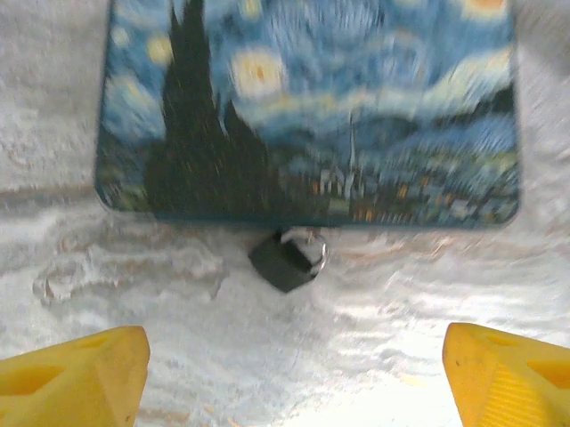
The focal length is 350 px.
* **lateral gap from the fingertips to the Starry Night box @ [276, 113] (centimeters; count right as positive):** -0.7
* **fingertip distance (the padlock) (centimeters):** 9.7
* **the Starry Night box distance along gripper axis (centimeters):** 7.5
* **tool-frame up/down offset to the Starry Night box (centimeters; use signs: + is down):** -4.8
